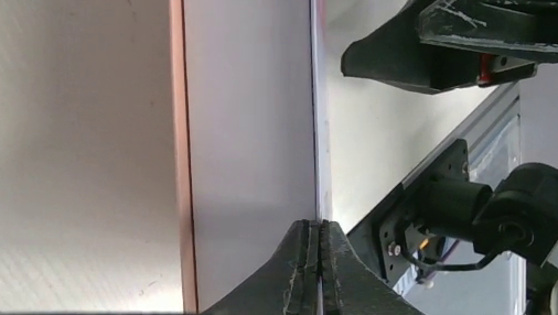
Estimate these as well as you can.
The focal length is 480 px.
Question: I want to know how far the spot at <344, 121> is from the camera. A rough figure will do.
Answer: Around 38 centimeters.

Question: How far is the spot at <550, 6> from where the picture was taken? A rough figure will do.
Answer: Estimated at 24 centimeters.

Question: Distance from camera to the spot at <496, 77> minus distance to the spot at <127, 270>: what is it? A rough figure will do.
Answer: By about 5 centimeters.

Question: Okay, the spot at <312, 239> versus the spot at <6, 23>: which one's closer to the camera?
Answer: The spot at <312, 239> sits closer.

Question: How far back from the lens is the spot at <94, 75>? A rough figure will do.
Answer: Around 23 centimeters.

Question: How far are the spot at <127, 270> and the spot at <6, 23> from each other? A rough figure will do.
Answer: Estimated: 13 centimeters.

